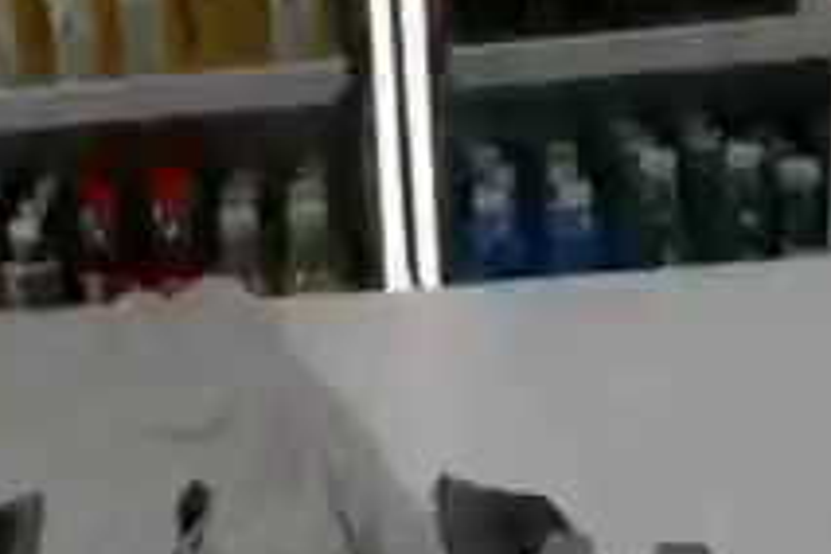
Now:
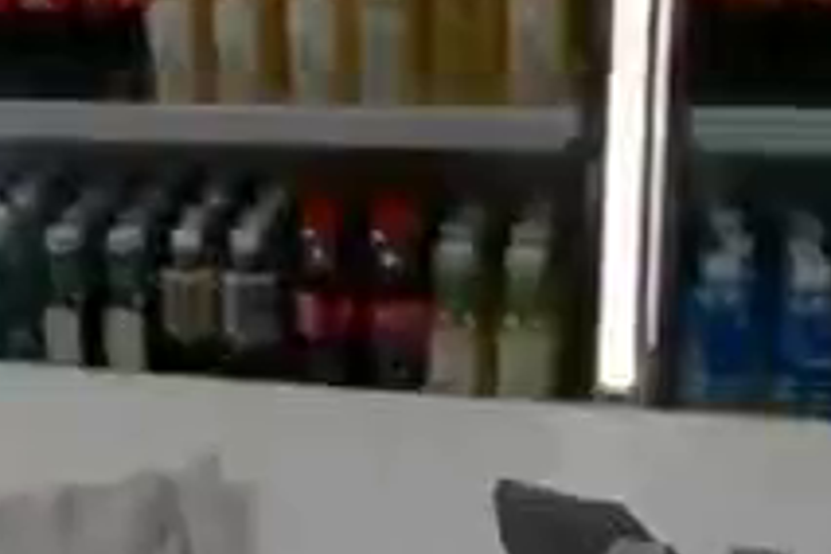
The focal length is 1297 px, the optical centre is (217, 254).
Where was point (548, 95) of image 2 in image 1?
[312, 49]
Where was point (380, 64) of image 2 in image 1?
[143, 34]
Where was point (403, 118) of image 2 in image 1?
[174, 86]
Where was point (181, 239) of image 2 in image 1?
out of view
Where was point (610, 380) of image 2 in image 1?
hidden
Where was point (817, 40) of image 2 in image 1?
out of view
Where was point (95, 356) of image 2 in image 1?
out of view
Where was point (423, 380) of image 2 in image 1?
hidden
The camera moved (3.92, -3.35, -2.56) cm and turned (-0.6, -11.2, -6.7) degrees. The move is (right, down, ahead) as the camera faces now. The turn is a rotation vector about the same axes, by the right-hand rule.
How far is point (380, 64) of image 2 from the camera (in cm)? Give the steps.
In image 1: (143, 34)
Lens distortion: small
Without the rotation = (143, 34) rotated by (0.6, 11.2, 6.7) degrees = (425, 25)
Shift in x = 425 - 380 = 45 px
Pixels from centre = 425 - 217 = 208 px
Depth = (focal length * move right - pixels from centre * move ahead) / shift = (1297 * 3.92 - 208 * (-2.56)) / 45 = (5084.24 - (-532.48)) / 45 = 5616.72 / 45 = 124.8 cm
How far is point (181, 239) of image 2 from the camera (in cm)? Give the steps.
In image 1: out of view, so can't triangulate
Depth by eye ≈ 138.8 cm
